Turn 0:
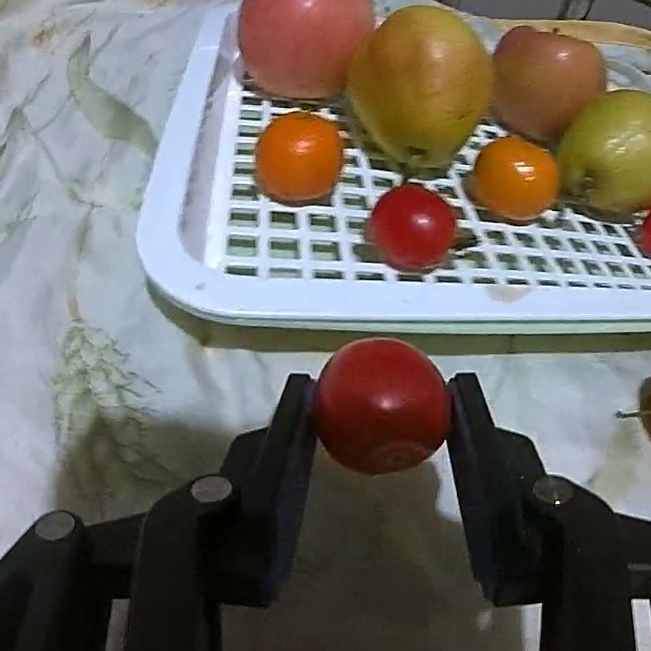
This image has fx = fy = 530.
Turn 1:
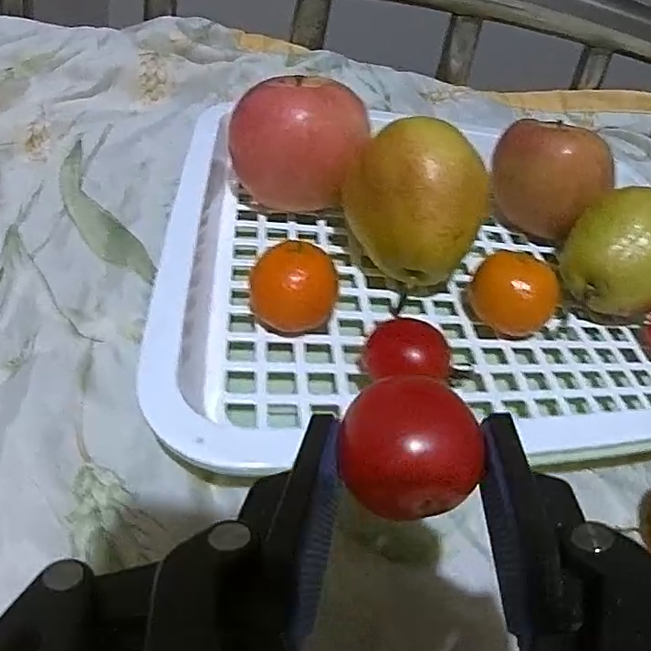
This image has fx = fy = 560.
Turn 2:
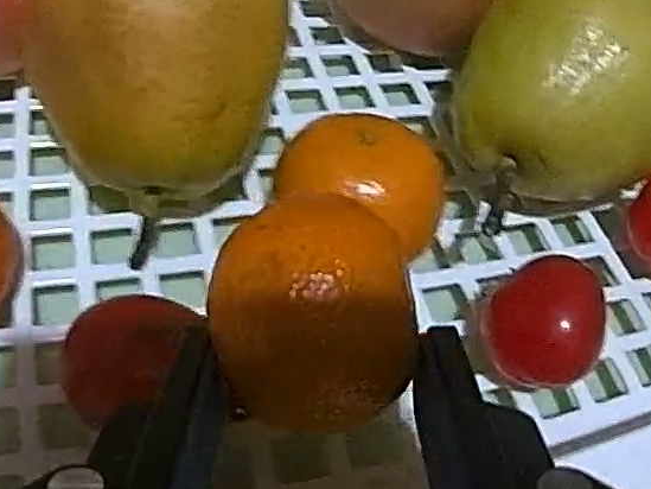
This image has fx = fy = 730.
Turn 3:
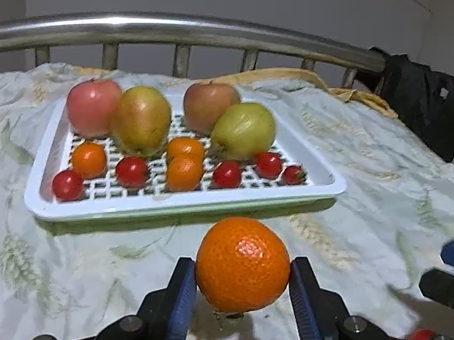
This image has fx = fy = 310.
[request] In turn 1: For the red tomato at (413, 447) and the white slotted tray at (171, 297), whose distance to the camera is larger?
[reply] the white slotted tray
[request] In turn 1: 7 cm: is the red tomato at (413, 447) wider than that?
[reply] no
